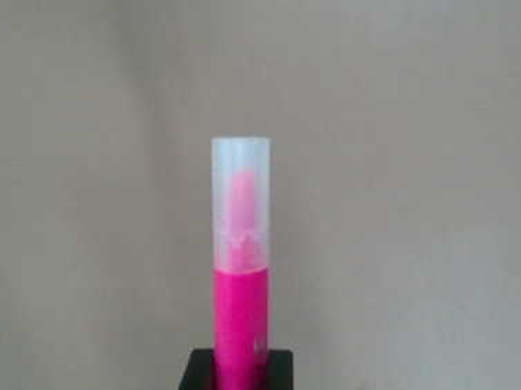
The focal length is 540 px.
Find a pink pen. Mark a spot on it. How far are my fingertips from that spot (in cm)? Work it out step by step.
Where the fingertips would meet: pixel (244, 385), depth ≈ 16.4 cm
Pink pen: pixel (241, 299), depth ≈ 14.1 cm
Forward = object depth - fingertip depth = 14.1 - 16.4 = -2.3 cm
Right of the fingertips ≈ 0.1 cm
Down from the fingertips ≈ -3.1 cm
Distance = √(forward² + right² + down²) = √((-2.3)² + 0.1² + (-3.1)²) = 3.9 cm
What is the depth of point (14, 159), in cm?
31.8
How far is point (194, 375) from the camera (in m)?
0.142
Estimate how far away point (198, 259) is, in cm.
33.0
